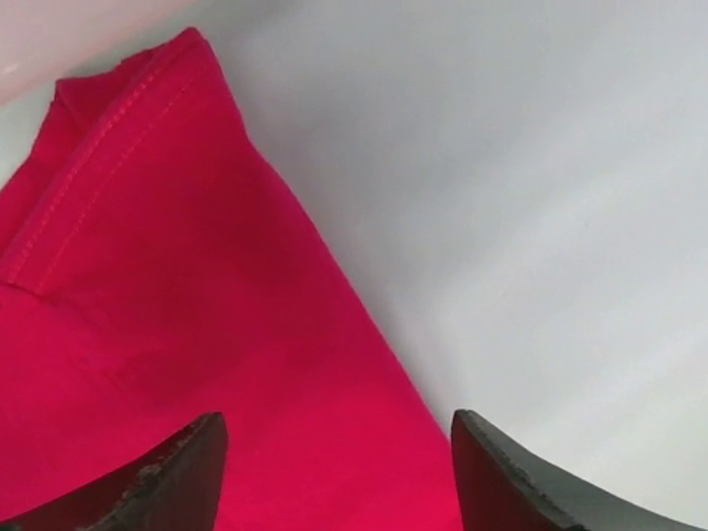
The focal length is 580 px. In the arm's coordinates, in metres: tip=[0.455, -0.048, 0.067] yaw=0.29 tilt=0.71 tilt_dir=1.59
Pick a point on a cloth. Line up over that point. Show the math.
Cloth: pixel (161, 295)
Where the gripper would land: (302, 377)
Gap right in the image ≈ -0.043 m
Gap up in the image ≈ 0.028 m
Image right, in the arm's axes = (cos(yaw), sin(yaw)) = (cos(0.29), sin(0.29)) = (0.958, 0.286)
Image up, in the arm's axes = (-sin(yaw), cos(yaw)) = (-0.286, 0.958)
Move = gap right × image right + gap up × image up = -0.043 × (0.958, 0.286) + 0.028 × (-0.286, 0.958) = (-0.049, 0.015) m
Goal = tip + move = (0.455, -0.048) + (-0.049, 0.015) = (0.406, -0.033) m
Length of the move = √((-0.049)² + 0.015²) = 0.051 m
Lined up before the move (within 0.02 m)? 0.051 ≥ 0.02, so no
